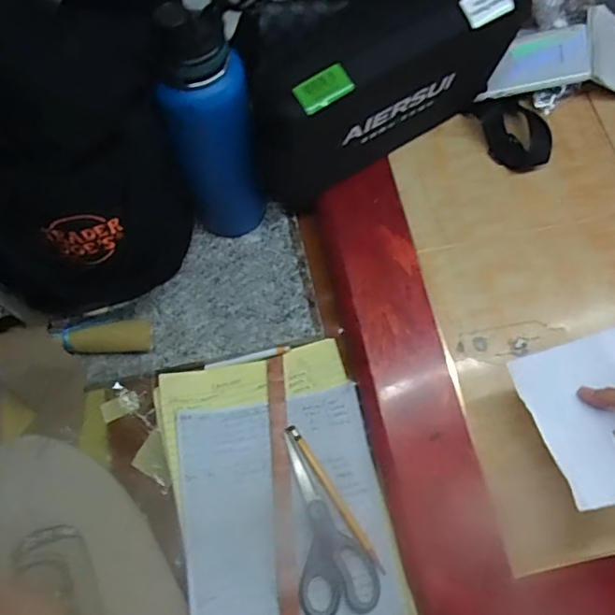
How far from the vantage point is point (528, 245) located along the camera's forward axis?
65.5 centimetres

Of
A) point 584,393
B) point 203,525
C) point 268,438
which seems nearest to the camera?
point 584,393

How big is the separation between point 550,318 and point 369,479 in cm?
27.6

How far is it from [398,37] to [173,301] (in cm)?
38.2

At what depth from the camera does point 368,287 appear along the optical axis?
0.64 m

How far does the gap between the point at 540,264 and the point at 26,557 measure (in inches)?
25.56

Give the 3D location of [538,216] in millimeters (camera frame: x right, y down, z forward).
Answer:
(283, -112, 669)

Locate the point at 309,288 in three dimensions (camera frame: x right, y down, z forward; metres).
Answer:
(0.003, -0.023, 0.667)

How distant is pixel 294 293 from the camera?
0.66 metres

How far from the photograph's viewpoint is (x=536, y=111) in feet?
2.34

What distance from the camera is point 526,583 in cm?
53.0

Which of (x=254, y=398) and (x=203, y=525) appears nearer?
(x=203, y=525)

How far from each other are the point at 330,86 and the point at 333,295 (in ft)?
0.91

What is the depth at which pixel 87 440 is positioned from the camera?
610 mm

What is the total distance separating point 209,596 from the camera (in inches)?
20.96

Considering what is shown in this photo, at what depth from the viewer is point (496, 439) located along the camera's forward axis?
57.7cm

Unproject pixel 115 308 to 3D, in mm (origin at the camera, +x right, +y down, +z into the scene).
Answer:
(-232, 2, 660)

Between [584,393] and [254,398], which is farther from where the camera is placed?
[254,398]

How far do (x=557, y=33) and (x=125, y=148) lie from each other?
0.55 metres

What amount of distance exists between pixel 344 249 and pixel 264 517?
1.039 ft

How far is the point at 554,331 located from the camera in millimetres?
620

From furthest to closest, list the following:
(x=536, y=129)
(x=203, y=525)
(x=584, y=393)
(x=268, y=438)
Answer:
(x=536, y=129), (x=268, y=438), (x=203, y=525), (x=584, y=393)

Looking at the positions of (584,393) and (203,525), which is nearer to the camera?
(584,393)
